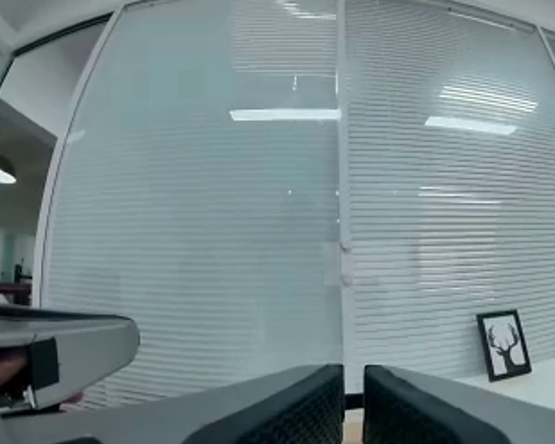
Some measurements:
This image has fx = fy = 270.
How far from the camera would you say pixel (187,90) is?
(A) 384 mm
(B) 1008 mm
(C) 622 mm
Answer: (B)
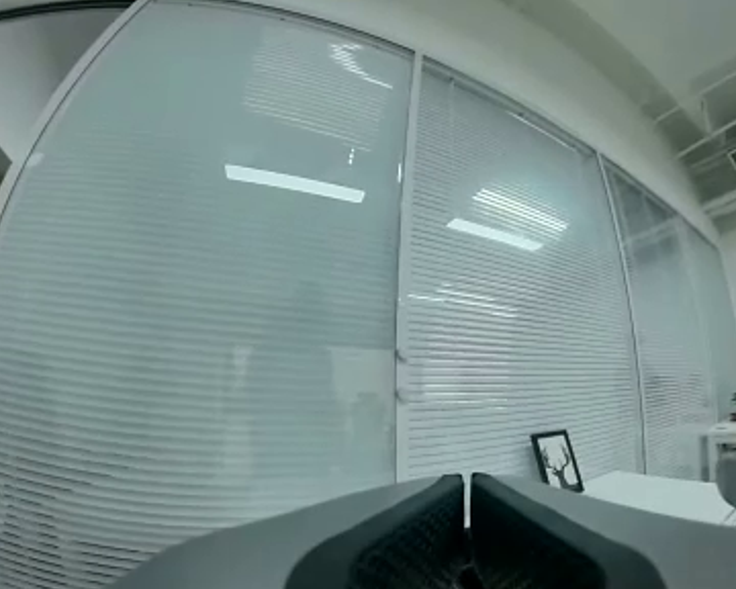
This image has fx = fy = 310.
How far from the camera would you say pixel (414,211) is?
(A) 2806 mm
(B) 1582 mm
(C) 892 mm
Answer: (C)
